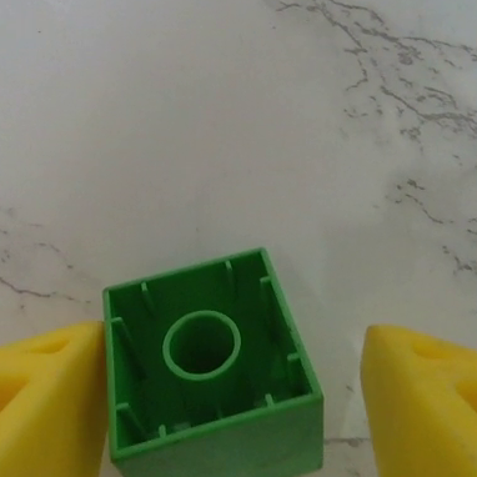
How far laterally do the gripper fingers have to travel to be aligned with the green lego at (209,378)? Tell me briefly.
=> Around 5 mm left.
